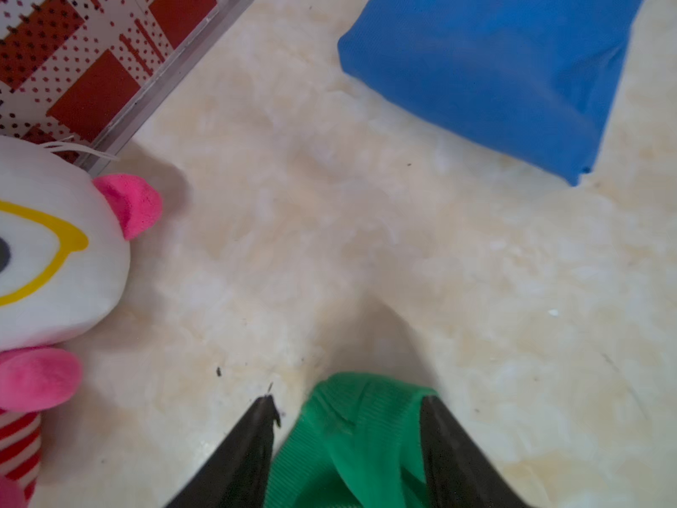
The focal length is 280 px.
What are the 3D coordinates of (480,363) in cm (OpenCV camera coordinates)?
(9.7, 6.9, 19.2)

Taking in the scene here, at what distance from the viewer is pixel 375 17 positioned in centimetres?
20.5

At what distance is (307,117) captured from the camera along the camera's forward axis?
0.224m

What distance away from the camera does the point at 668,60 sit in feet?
0.785

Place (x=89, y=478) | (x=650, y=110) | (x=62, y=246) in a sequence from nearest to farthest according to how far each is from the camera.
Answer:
(x=62, y=246)
(x=89, y=478)
(x=650, y=110)

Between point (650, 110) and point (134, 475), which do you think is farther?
point (650, 110)

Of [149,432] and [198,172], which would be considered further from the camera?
[198,172]

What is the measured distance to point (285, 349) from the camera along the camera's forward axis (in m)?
0.193

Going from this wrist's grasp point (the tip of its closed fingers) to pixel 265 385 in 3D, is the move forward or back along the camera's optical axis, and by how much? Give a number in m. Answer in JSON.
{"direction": "forward", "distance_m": 0.094}

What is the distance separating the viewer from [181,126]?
0.222 m

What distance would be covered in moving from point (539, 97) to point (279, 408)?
0.255 m

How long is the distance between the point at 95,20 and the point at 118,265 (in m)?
0.190

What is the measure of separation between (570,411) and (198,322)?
0.255 meters

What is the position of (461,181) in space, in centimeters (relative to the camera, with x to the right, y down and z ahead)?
(9.5, -5.2, 21.6)

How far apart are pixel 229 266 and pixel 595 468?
27.2cm

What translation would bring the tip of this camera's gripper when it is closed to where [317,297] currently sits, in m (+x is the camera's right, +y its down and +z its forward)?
(-0.016, -0.022, 0.105)

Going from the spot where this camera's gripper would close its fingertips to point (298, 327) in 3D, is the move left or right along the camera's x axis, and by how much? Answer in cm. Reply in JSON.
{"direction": "left", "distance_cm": 2.9}

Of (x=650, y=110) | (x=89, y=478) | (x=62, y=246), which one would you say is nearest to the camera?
(x=62, y=246)

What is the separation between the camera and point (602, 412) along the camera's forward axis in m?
0.187

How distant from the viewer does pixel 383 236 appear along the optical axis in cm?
20.8

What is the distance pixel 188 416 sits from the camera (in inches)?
7.26

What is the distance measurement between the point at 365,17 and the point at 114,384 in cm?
29.1

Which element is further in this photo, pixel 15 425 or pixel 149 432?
pixel 149 432

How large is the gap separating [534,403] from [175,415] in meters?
0.234

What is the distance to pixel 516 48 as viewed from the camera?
0.202 metres

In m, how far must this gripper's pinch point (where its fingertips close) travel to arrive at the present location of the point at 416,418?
0.068

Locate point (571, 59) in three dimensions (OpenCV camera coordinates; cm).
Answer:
(17.4, -13.6, 20.7)
